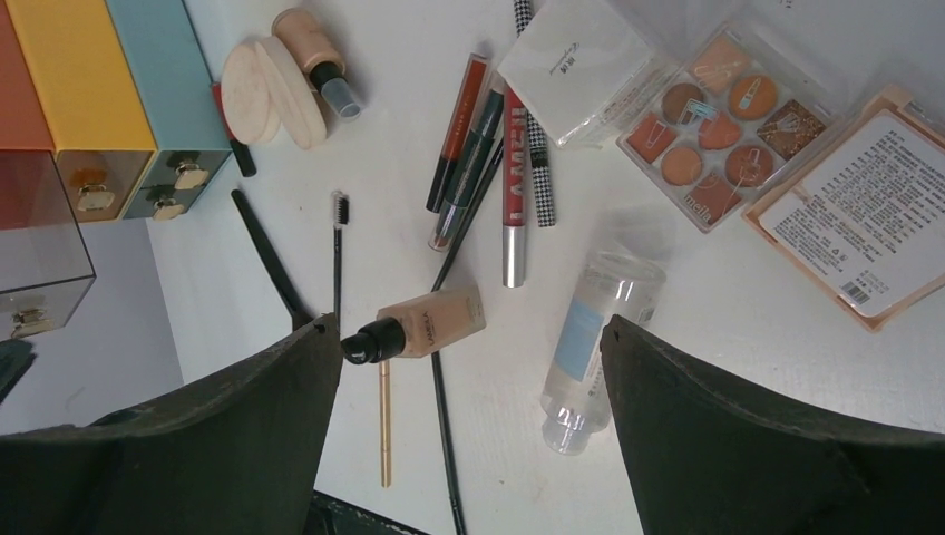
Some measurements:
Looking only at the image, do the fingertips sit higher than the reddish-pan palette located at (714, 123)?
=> No.
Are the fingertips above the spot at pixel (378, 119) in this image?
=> No.
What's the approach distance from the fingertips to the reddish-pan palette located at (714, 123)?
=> The axial distance from the jaws to the reddish-pan palette located at (714, 123) is 10.4 cm.
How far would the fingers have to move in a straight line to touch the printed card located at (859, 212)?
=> The distance separating the printed card located at (859, 212) from the fingertips is 16.2 cm.
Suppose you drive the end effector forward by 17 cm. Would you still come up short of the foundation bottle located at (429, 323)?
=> no
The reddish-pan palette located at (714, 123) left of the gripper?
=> no
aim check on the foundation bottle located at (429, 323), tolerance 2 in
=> no
